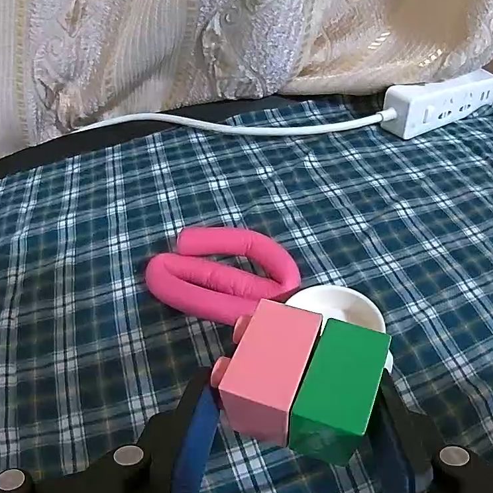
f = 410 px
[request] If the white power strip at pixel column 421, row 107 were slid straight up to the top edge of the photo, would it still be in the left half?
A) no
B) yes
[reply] A
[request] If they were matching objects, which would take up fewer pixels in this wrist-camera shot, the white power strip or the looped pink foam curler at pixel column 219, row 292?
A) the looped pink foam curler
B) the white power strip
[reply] B
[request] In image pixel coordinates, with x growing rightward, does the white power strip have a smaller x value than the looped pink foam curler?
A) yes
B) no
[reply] B
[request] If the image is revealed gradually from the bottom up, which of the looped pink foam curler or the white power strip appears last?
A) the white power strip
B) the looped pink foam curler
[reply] A
